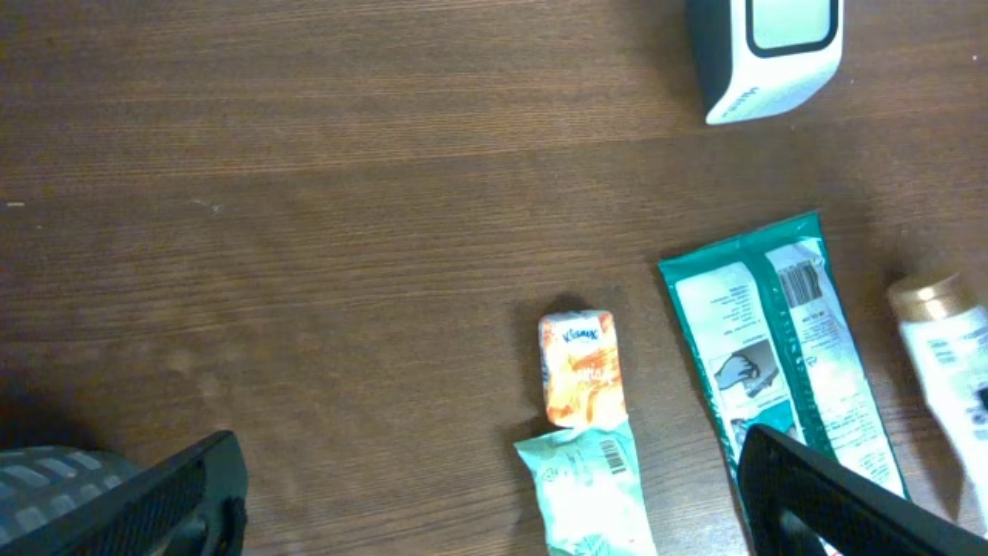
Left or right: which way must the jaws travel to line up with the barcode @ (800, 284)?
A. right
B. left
A. right
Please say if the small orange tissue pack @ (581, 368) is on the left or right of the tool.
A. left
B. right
B. right
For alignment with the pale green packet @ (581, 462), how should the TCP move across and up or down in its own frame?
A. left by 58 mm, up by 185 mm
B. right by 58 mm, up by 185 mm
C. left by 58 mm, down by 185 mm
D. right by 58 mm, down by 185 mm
D. right by 58 mm, down by 185 mm
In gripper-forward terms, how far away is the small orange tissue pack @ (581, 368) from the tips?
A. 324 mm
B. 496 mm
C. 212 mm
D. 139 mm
C. 212 mm
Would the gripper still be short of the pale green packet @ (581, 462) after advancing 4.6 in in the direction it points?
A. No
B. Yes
B. Yes
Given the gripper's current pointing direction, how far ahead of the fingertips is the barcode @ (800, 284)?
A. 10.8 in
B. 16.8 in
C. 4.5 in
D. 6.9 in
A. 10.8 in
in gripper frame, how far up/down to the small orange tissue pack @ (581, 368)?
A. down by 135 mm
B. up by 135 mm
A. down by 135 mm
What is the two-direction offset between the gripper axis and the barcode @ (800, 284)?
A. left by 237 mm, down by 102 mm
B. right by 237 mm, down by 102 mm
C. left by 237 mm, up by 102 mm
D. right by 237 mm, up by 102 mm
B. right by 237 mm, down by 102 mm
